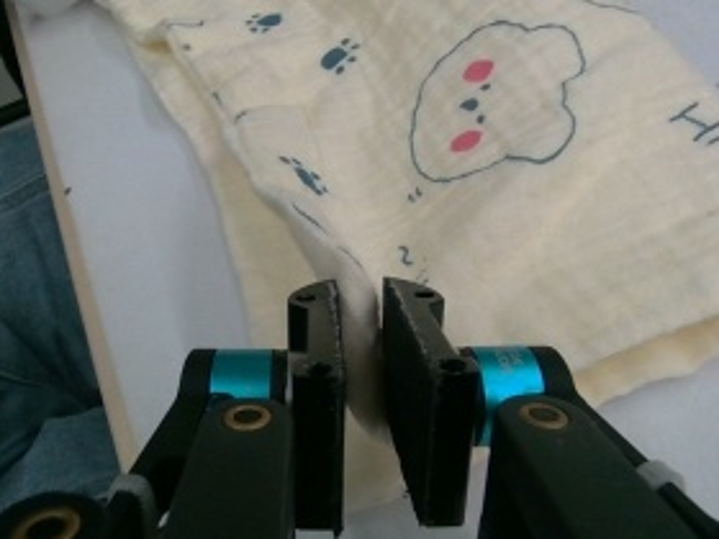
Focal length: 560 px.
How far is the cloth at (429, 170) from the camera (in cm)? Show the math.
Real size ≈ 15.2 cm
Endpoints: (234, 258), (679, 58)
Apparent size = √((679 - 234)² + (258 - 58)²) = 488 px
Distance from the camera = focal length · real size / apparent size = 560 · 15.2 / 488 = 17.4 cm
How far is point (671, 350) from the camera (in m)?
0.13
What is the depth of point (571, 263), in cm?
14.5
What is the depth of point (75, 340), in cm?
32.4
